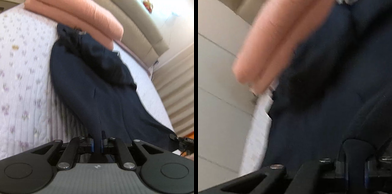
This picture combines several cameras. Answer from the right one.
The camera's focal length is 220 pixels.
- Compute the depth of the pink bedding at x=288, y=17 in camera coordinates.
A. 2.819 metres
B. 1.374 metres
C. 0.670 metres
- C
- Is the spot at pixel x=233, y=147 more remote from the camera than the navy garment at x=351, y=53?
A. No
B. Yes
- B
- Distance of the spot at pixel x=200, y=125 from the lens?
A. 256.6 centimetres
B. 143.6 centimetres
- B
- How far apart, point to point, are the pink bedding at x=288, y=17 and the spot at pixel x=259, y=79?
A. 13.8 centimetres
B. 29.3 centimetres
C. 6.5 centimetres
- B
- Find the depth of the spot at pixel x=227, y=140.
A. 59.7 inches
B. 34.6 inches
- A
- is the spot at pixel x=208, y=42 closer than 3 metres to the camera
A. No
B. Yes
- B
